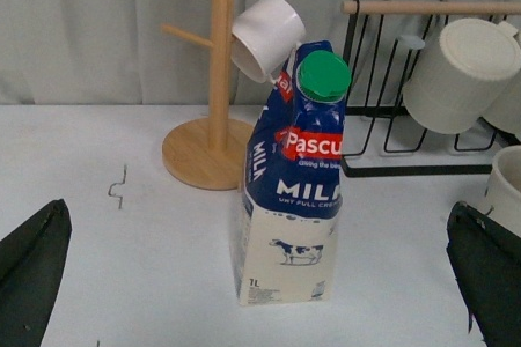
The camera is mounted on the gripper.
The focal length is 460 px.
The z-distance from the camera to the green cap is 27.0 cm.
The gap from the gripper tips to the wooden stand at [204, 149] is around 42.5 cm.
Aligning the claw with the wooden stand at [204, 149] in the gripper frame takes 1.3 cm to the left and 23.5 cm down.
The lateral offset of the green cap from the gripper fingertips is 6.0 cm to the right.
